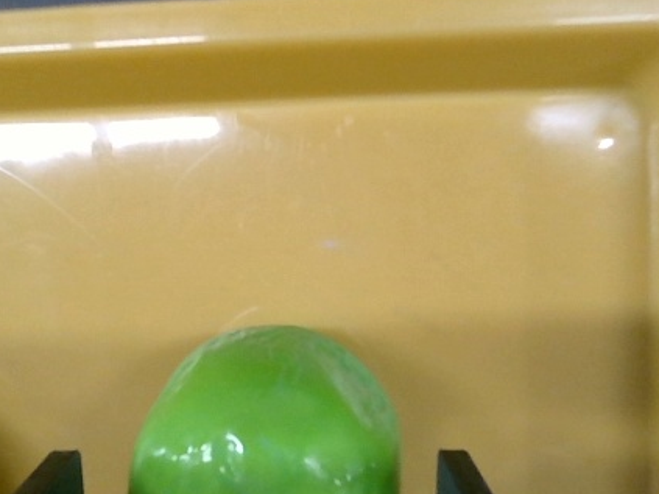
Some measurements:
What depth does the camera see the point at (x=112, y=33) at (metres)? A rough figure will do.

approximately 0.17 meters

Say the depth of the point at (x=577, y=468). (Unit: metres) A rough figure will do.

approximately 0.20 meters

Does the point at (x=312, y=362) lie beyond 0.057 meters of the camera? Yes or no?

yes

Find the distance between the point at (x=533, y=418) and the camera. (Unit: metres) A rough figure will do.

approximately 0.20 meters

